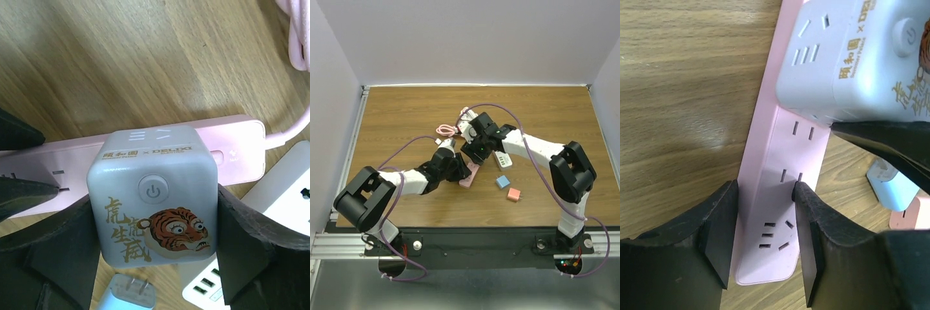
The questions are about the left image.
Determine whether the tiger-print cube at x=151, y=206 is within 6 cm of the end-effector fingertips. Yes
